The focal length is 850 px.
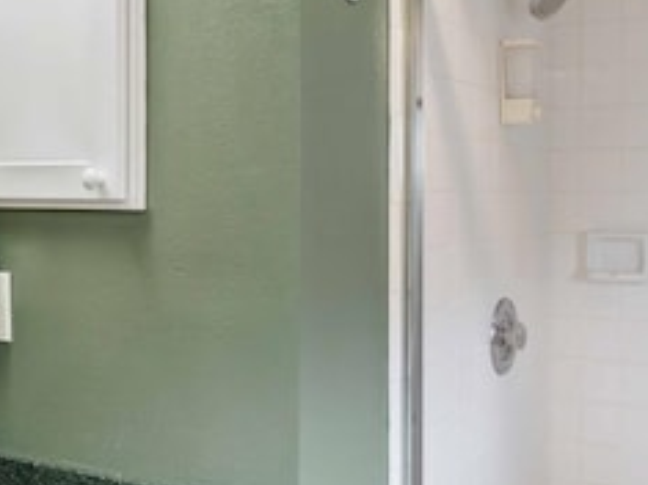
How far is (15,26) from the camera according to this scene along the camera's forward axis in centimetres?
149

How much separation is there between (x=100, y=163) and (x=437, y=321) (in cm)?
70

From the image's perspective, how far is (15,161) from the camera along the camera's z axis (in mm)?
1503

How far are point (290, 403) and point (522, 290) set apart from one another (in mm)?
1024

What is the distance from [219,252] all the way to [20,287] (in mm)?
442

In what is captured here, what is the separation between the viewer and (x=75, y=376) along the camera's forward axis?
59.6 inches

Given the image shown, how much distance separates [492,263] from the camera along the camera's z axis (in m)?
1.95

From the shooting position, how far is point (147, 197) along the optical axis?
1408 millimetres

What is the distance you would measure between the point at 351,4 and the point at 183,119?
1.10 feet

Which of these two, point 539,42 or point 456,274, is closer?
point 456,274

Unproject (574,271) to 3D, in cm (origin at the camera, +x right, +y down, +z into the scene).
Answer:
(71, 8, 231)

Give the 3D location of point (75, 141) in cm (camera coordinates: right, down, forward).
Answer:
(-40, -17, 143)

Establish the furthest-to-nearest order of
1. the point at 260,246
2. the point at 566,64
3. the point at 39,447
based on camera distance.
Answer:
the point at 566,64
the point at 39,447
the point at 260,246

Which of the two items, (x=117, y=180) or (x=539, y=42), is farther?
(x=539, y=42)

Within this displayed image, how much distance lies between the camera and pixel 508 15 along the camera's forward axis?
1.98 meters

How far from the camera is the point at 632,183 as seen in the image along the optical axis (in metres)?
2.22

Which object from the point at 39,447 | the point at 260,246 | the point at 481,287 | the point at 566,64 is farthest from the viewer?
the point at 566,64

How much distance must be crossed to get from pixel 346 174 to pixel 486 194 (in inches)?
23.6

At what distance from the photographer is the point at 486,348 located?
1.92 metres

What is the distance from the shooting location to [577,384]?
233 centimetres

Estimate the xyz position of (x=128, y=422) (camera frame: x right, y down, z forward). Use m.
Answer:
(-0.32, 0.30, 1.46)

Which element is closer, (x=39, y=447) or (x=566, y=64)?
(x=39, y=447)

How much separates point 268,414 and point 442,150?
64cm
